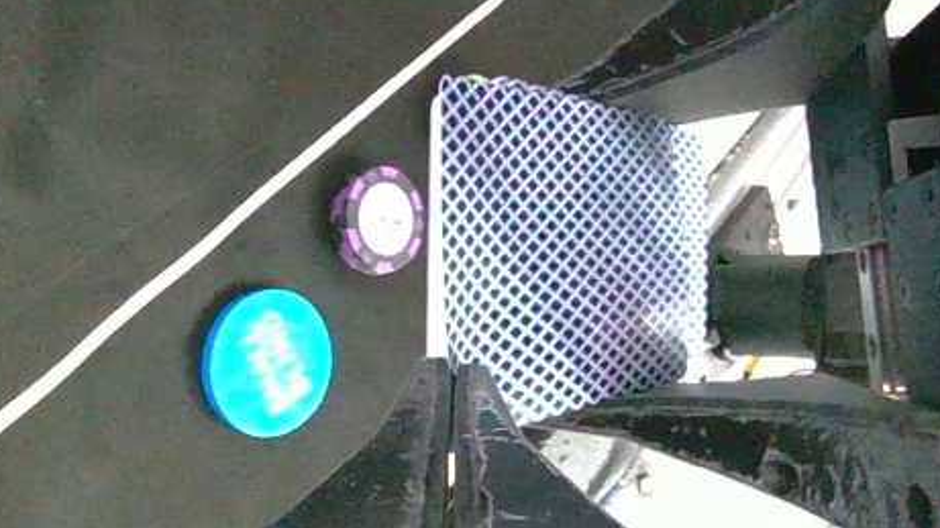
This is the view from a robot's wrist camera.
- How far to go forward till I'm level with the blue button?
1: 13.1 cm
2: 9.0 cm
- 2
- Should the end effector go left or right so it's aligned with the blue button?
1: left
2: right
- 1
